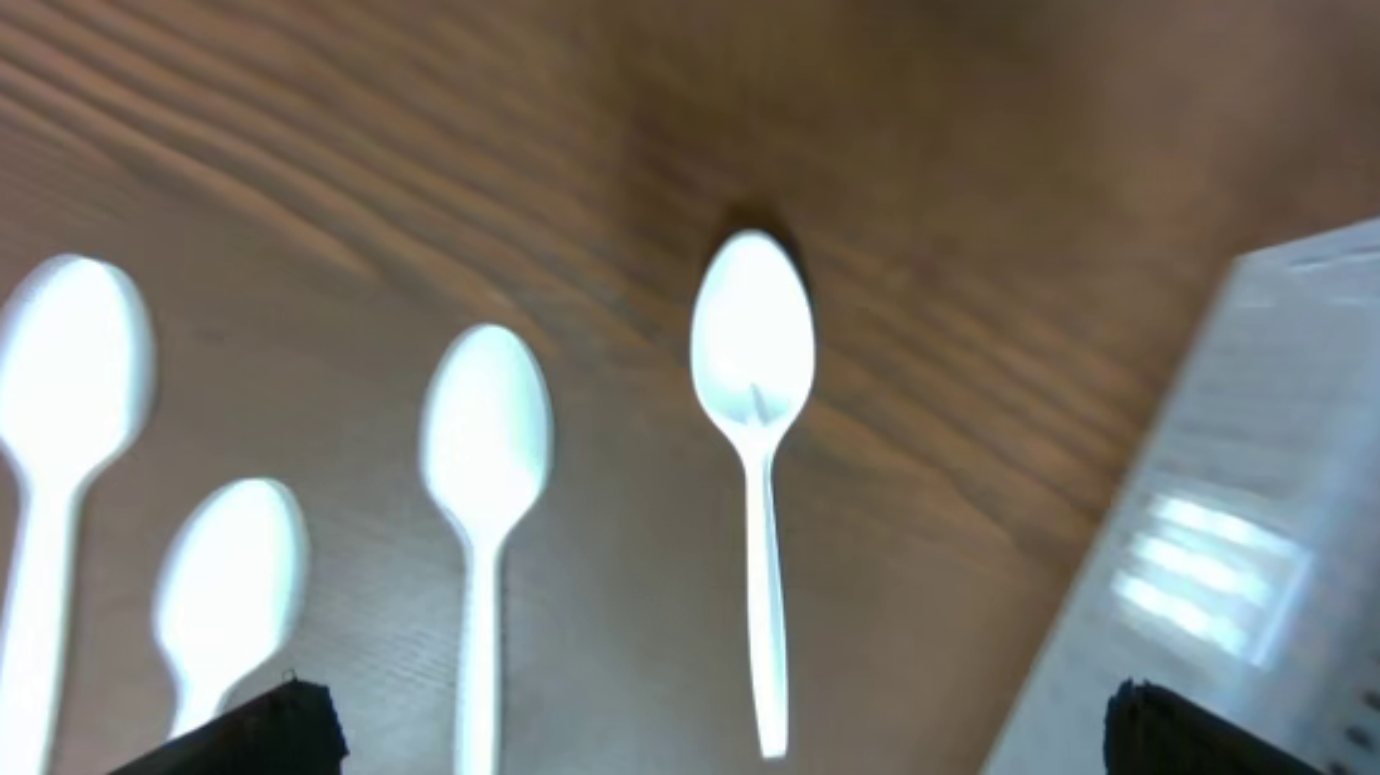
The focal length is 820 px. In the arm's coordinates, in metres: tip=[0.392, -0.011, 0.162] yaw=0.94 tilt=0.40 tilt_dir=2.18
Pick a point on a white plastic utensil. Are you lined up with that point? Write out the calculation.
White plastic utensil: pixel (66, 378)
Spot straight below the gripper: (640, 505)
Offset right in the image ≈ -0.168 m
Offset up in the image ≈ 0.040 m
Image right, in the arm's axes = (cos(yaw), sin(yaw)) = (cos(0.94), sin(0.94)) = (0.590, 0.808)
Image up, in the arm's axes = (-sin(yaw), cos(yaw)) = (-0.808, 0.590)
Move = offset right × image right + offset up × image up = -0.168 × (0.590, 0.808) + 0.040 × (-0.808, 0.590) = (-0.131, -0.112) m
Goal = tip + move = (0.392, -0.011) + (-0.131, -0.112) = (0.261, -0.123) m
Length of the move = √((-0.131)² + (-0.112)²) = 0.172 m
Lined up (within 0.02 m)? 0.172 ≥ 0.02, so no
